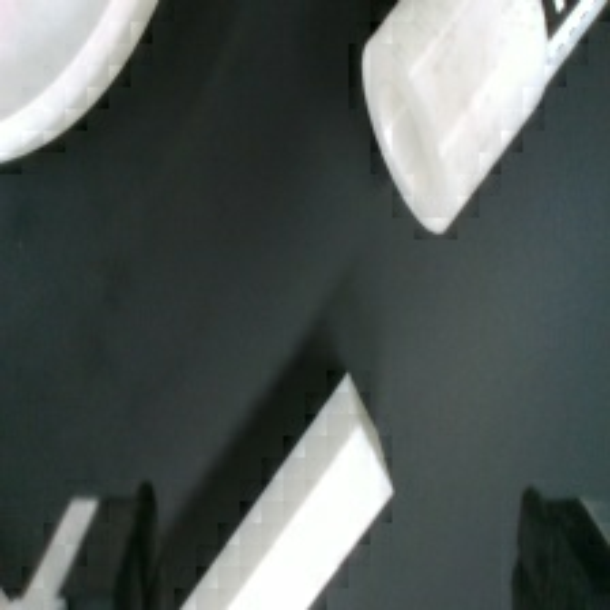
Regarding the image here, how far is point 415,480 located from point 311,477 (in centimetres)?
5.5

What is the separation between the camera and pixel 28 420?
174 millimetres

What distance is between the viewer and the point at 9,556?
18.1 cm

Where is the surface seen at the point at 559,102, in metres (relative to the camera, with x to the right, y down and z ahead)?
(0.098, -0.044, 0.170)

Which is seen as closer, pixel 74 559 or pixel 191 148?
pixel 74 559

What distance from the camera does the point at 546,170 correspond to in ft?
0.569

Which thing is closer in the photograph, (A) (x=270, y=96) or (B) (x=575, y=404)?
(A) (x=270, y=96)

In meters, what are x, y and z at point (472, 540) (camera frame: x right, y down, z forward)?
(0.074, 0.061, 0.196)

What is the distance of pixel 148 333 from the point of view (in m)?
0.172

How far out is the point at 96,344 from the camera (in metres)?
0.171

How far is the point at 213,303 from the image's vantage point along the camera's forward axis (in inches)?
6.77

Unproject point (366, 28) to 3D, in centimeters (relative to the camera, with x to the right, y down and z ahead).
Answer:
(2.1, -5.7, 16.1)

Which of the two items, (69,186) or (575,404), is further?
(575,404)

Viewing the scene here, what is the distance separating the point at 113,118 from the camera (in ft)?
0.524

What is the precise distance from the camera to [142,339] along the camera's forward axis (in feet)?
0.565

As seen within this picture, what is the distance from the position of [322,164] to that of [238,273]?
1.62 inches

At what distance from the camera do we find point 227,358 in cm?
17.6

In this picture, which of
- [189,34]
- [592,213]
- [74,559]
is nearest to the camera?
[74,559]

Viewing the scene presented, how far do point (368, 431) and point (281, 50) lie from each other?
88 mm

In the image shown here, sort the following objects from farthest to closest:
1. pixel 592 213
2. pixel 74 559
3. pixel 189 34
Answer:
pixel 592 213, pixel 189 34, pixel 74 559

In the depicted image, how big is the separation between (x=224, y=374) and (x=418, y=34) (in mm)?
104

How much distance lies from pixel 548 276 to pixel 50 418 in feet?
0.679

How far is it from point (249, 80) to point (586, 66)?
0.131 metres
